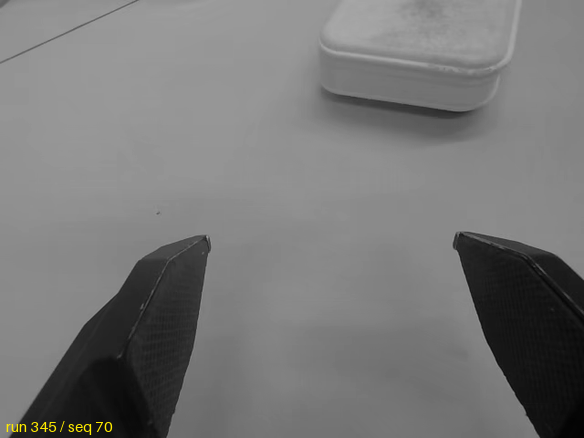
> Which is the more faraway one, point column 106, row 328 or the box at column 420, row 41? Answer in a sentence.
Checking point column 106, row 328 against the box at column 420, row 41, the farther from the camera turns out to be the box at column 420, row 41.
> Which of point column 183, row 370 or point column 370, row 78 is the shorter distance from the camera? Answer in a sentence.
Of point column 183, row 370 and point column 370, row 78, the one in front from the camera's view is point column 183, row 370.
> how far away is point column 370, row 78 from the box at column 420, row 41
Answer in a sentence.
Point column 370, row 78 lies at a distance from the box at column 420, row 41 of about 0.024 metres.
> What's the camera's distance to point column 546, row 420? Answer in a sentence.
The photo places point column 546, row 420 at a depth of 0.065 metres.
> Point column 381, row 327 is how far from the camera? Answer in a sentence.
The distance between the lens and point column 381, row 327 is 0.105 metres.
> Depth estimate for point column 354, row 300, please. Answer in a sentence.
The camera's distance to point column 354, row 300 comes out to 0.112 metres.
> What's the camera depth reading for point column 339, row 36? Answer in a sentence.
The camera is separated from point column 339, row 36 by 0.156 metres.
